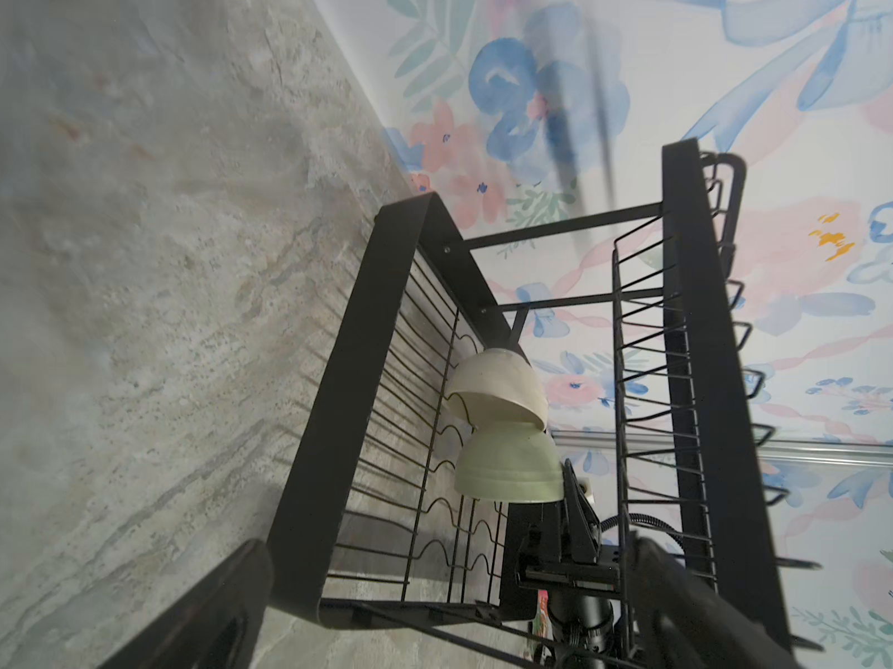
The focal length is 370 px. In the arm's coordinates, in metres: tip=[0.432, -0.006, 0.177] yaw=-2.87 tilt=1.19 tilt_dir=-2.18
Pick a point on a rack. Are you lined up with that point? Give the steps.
Rack: pixel (329, 406)
Spot straight below the gripper: (129, 490)
Gap right in the image ≈ 0.084 m
Gap up in the image ≈ 0.036 m
Image right, in the arm's axes = (cos(yaw), sin(yaw)) = (cos(-2.87), sin(-2.87)) = (-0.963, -0.268)
Image up, in the arm's axes = (-sin(yaw), cos(yaw)) = (0.268, -0.963)
Move = gap right × image right + gap up × image up = 0.084 × (-0.963, -0.268) + 0.036 × (0.268, -0.963) = (-0.071, -0.057) m
Goal = tip + move = (0.432, -0.006) + (-0.071, -0.057) = (0.361, -0.063) m
Distance to move = √((-0.071)² + (-0.057)²) = 0.091 m
Lined up (within 0.02 m)? 0.091 ≥ 0.02, so no
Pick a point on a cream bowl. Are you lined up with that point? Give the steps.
Cream bowl: pixel (494, 382)
Spot straight below the gripper: (129, 490)
Gap right in the image ≈ 0.249 m
Gap up in the image ≈ 0.056 m
Image right, in the arm's axes = (cos(yaw), sin(yaw)) = (cos(-2.87), sin(-2.87)) = (-0.963, -0.268)
Image up, in the arm's axes = (-sin(yaw), cos(yaw)) = (0.268, -0.963)
Move = gap right × image right + gap up × image up = 0.249 × (-0.963, -0.268) + 0.056 × (0.268, -0.963) = (-0.225, -0.121) m
Goal = tip + move = (0.432, -0.006) + (-0.225, -0.121) = (0.207, -0.127) m
Distance to move = √((-0.225)² + (-0.121)²) = 0.255 m
Lined up (within 0.02 m)? 0.255 ≥ 0.02, so no
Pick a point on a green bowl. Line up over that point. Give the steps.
Green bowl: pixel (504, 464)
Spot straight below the gripper: (129, 490)
Gap right in the image ≈ 0.242 m
Gap up in the image ≈ -0.012 m, after correcting for the viewing angle (in raw pixels, the point is above the landing spot)
Image right, in the arm's axes = (cos(yaw), sin(yaw)) = (cos(-2.87), sin(-2.87)) = (-0.963, -0.268)
Image up, in the arm's axes = (-sin(yaw), cos(yaw)) = (0.268, -0.963)
Move = gap right × image right + gap up × image up = 0.242 × (-0.963, -0.268) + (-0.012) × (0.268, -0.963) = (-0.236, -0.053) m
Goal = tip + move = (0.432, -0.006) + (-0.236, -0.053) = (0.196, -0.059) m
Distance to move = √((-0.236)² + (-0.053)²) = 0.242 m
Lined up already (within 0.02 m)? 0.242 ≥ 0.02, so no
